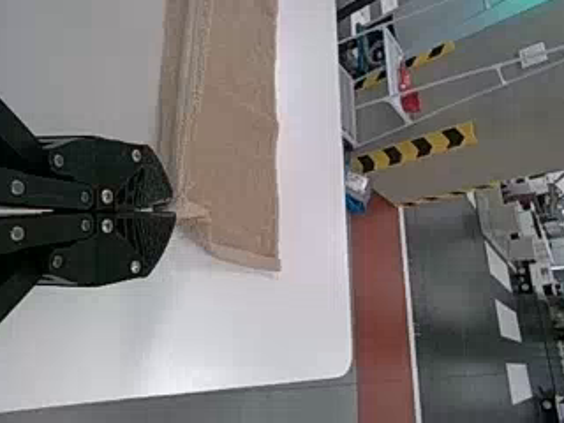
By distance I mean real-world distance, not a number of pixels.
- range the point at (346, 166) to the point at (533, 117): 1041 mm.
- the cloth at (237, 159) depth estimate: 452 mm.
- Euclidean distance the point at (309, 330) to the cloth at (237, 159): 239 mm.
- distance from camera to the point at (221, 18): 486 mm.
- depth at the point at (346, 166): 2357 mm.
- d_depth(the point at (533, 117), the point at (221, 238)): 1535 mm.
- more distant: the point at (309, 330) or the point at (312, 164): The point at (312, 164).
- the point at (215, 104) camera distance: 442 mm.
